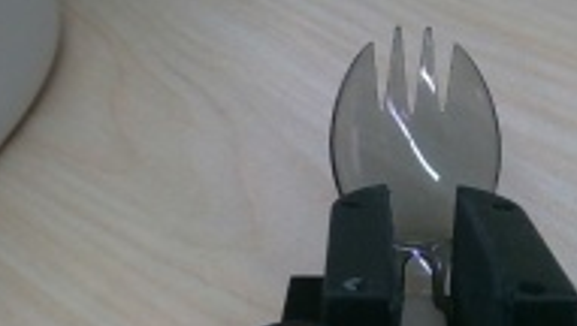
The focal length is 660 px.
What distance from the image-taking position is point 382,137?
0.129 metres

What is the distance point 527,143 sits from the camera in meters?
0.147

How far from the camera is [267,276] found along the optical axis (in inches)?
5.54

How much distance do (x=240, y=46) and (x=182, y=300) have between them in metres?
0.070

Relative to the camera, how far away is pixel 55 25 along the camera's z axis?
180mm

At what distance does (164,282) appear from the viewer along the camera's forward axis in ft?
0.473

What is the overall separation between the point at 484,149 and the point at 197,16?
0.094 m

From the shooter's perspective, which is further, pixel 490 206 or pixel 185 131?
pixel 185 131

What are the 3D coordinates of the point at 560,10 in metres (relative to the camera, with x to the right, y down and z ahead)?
(0.070, -0.040, 0.165)

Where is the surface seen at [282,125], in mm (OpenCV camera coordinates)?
(-1, -9, 161)

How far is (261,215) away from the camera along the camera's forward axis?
149mm

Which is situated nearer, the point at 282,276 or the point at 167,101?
the point at 282,276

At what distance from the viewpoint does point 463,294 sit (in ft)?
0.289

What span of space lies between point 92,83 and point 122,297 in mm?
62

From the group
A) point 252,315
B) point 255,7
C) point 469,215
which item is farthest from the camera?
point 255,7

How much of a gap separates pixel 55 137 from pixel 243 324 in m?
0.071

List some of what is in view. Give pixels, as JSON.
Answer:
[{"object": "clear plastic spork", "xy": [415, 116]}]

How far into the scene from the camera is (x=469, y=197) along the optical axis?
0.320ft
